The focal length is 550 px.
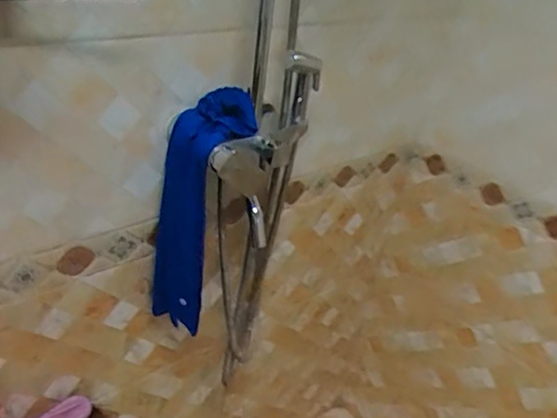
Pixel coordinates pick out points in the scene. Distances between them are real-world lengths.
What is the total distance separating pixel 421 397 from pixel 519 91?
0.884 m

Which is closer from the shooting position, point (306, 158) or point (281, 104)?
point (281, 104)

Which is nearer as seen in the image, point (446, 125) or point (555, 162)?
point (555, 162)

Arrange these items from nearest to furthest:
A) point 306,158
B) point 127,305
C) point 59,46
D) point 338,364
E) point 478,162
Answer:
point 59,46
point 127,305
point 306,158
point 478,162
point 338,364

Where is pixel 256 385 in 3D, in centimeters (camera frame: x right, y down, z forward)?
(-5.6, 44.7, 138.3)

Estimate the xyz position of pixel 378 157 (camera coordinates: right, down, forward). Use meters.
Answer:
(0.226, -0.117, 1.247)

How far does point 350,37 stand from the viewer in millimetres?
991

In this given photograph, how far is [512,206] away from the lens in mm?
1174

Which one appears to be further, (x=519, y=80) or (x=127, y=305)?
(x=519, y=80)

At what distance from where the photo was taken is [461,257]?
52.45 inches

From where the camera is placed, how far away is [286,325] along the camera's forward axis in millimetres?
1352

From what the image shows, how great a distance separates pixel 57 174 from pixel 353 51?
58.2 cm

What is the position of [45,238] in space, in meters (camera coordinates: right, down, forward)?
(-0.331, 0.041, 0.768)

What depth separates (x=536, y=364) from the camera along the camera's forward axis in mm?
1224

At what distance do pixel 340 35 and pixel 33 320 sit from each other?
2.275 feet

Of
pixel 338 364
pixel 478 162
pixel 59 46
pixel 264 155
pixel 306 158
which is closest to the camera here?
pixel 59 46

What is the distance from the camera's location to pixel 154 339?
102.8cm

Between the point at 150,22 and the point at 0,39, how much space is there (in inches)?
7.12

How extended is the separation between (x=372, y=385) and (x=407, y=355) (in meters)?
0.217

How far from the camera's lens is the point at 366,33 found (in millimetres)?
1010

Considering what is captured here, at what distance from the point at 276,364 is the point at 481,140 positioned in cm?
72.0

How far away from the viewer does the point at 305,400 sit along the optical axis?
5.205 feet

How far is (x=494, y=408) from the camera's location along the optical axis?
135.7 cm
